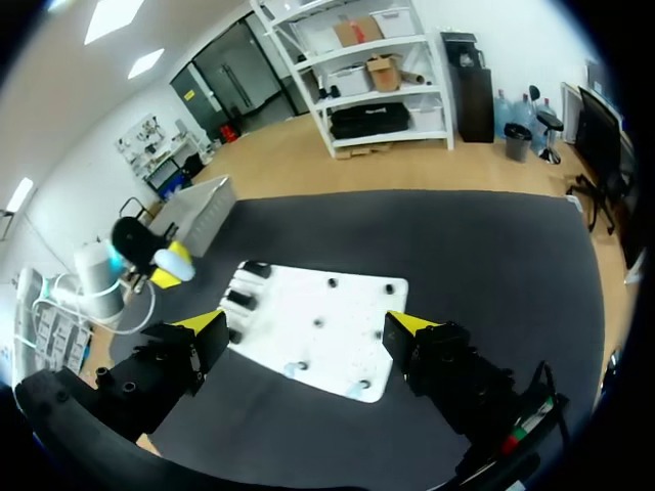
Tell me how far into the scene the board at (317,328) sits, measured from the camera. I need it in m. 0.27 meters
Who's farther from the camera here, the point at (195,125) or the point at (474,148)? the point at (195,125)
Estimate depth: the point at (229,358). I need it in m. 0.29 meters
